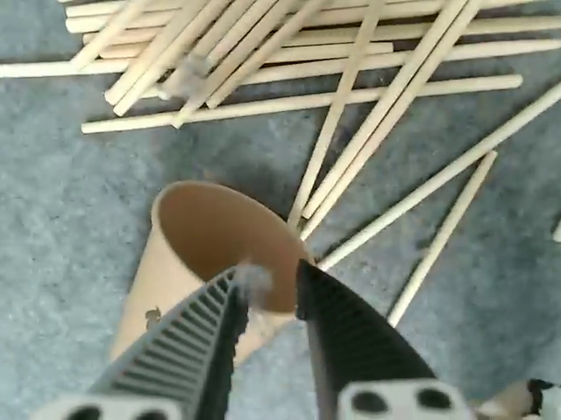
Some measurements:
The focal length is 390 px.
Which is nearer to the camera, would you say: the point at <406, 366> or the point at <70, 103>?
point at <406, 366>
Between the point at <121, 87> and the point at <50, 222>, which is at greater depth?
point at <50, 222>
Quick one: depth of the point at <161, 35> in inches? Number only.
6.4
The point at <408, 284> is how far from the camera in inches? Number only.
8.2
